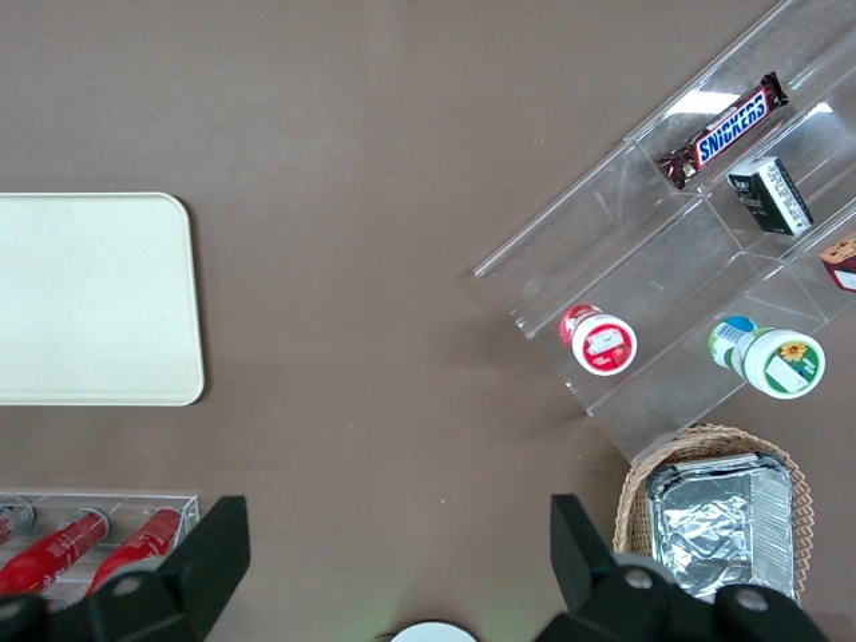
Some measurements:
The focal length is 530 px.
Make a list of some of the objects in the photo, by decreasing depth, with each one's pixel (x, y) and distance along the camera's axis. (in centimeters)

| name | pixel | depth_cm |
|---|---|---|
| wicker basket | [631, 534] | 62.8 |
| clear plastic organizer | [673, 264] | 60.8 |
| white red container | [603, 344] | 42.5 |

